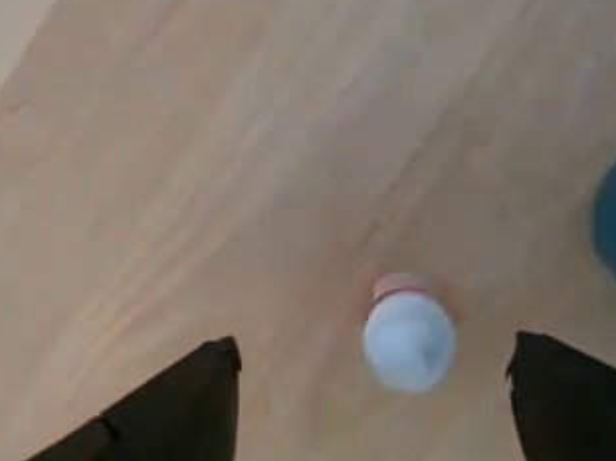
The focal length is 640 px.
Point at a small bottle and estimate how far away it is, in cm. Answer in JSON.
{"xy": [409, 333], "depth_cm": 12.3}
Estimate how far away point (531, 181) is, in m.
0.156
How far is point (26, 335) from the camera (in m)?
0.176
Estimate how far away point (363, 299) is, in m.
0.164
